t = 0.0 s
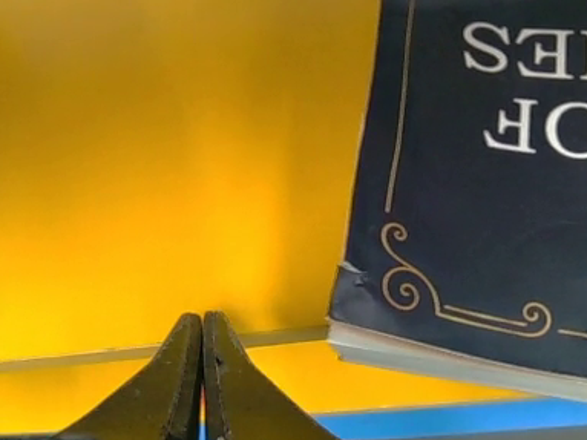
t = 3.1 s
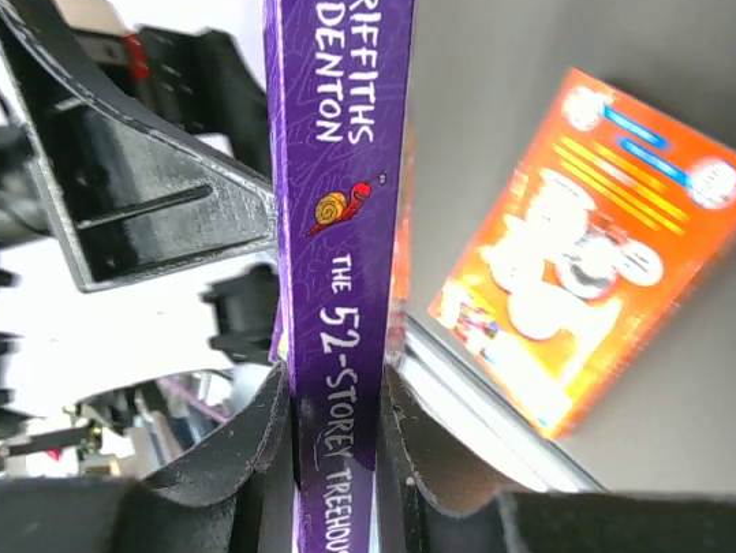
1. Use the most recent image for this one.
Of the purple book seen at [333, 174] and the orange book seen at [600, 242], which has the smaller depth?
the purple book
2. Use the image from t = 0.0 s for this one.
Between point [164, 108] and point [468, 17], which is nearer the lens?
point [468, 17]
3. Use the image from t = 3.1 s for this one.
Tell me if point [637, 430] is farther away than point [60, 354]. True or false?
false
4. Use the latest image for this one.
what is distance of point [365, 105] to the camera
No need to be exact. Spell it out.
three inches
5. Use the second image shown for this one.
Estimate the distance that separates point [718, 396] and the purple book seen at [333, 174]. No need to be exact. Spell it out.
eleven inches
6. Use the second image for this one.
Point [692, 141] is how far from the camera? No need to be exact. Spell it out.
eleven inches
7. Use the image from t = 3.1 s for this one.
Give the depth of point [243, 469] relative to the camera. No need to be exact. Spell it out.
three inches
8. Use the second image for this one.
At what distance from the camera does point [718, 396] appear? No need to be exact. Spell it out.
eleven inches
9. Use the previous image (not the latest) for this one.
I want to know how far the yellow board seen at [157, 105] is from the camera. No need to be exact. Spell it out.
seven inches
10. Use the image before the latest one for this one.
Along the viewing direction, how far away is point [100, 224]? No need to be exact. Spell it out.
six inches
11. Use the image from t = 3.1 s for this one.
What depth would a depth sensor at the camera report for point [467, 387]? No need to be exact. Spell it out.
seventeen inches
